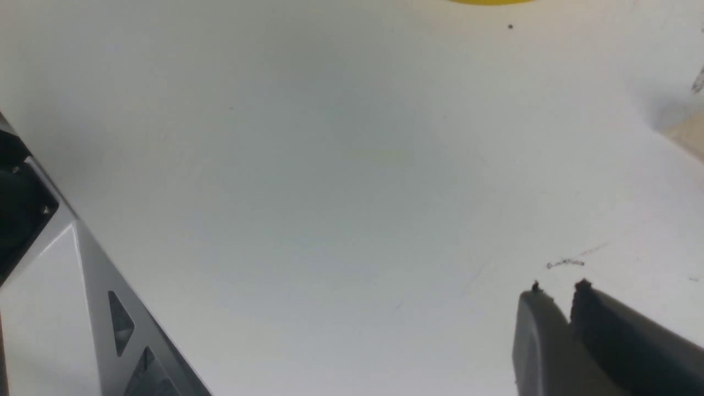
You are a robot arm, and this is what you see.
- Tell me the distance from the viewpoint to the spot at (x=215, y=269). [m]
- Approximately 0.306m
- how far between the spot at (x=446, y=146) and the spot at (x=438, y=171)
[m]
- Approximately 0.015m
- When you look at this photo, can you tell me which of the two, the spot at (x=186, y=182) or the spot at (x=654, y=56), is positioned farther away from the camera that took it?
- The spot at (x=186, y=182)
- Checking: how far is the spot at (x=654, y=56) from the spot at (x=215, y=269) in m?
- Approximately 0.260m
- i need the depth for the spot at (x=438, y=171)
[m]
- Approximately 0.264m
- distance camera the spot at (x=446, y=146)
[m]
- Approximately 0.266m
